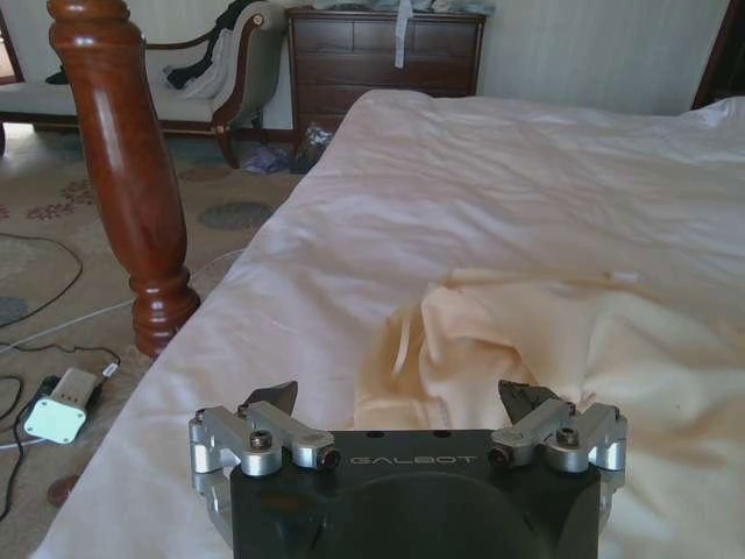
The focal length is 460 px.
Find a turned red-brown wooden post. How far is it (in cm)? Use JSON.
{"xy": [99, 46], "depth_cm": 46.8}
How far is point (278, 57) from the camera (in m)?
3.05
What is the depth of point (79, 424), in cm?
102.8
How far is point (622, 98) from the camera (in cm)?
322.1
